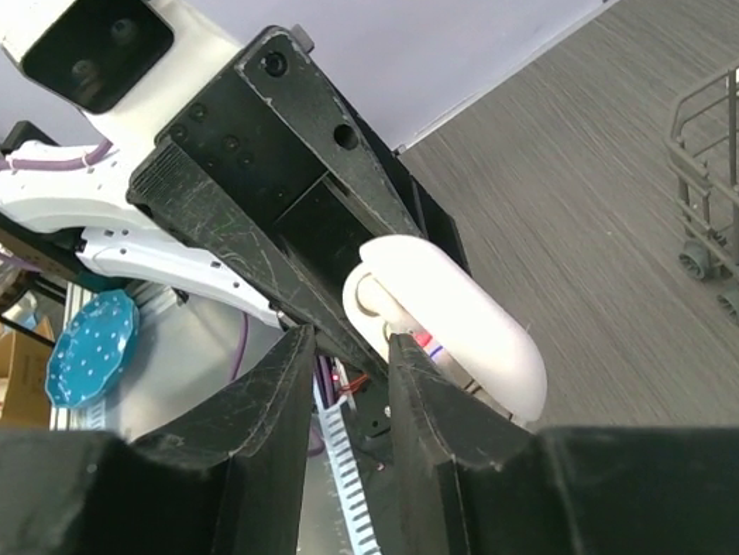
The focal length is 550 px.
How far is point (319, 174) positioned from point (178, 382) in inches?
23.67

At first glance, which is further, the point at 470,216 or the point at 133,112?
the point at 470,216

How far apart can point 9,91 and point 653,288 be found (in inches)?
27.47

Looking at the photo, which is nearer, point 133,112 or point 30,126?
point 133,112

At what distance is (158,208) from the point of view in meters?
0.181

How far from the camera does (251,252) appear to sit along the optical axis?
0.180 meters

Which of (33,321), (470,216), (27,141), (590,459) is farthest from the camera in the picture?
(33,321)

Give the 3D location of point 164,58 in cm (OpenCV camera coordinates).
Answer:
(-7.2, -7.7, 19.1)

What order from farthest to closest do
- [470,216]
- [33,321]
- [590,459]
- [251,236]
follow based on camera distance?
[33,321], [470,216], [251,236], [590,459]

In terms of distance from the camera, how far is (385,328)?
0.519 ft

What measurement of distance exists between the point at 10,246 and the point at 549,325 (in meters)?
0.485

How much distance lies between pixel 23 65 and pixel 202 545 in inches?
6.13

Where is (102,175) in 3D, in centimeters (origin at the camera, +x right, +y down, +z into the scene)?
(-18.5, -7.0, 37.7)

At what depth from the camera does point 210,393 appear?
688 millimetres

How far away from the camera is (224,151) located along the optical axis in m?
0.195

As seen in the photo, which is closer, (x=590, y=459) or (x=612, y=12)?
(x=590, y=459)

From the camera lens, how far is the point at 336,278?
0.731 feet

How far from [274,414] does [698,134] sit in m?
0.559

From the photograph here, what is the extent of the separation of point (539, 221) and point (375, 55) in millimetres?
310

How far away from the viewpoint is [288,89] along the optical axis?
0.177 metres

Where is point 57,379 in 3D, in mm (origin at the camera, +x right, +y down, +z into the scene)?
(-490, 159, 851)

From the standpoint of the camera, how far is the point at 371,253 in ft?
0.515

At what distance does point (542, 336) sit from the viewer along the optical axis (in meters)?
0.502
